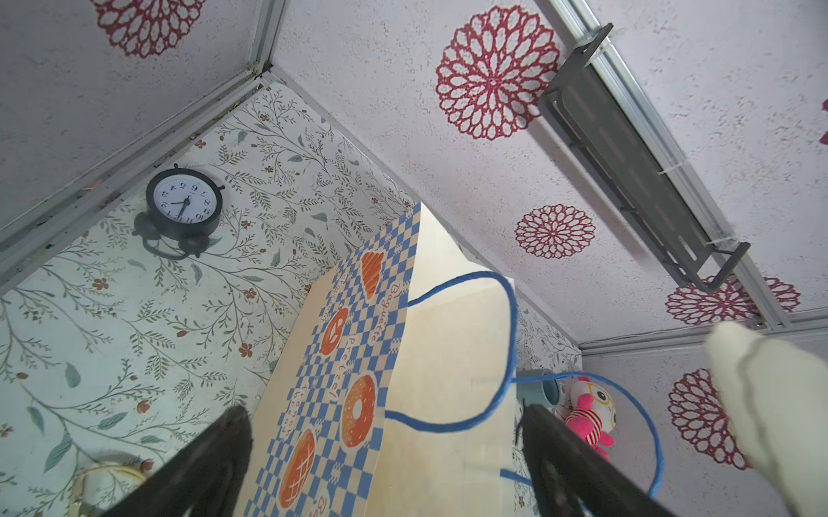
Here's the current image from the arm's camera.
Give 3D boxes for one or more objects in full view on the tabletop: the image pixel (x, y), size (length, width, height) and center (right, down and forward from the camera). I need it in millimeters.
- black alarm clock: [185, 206]; [110, 87, 38]; [-314, -57, 370] mm

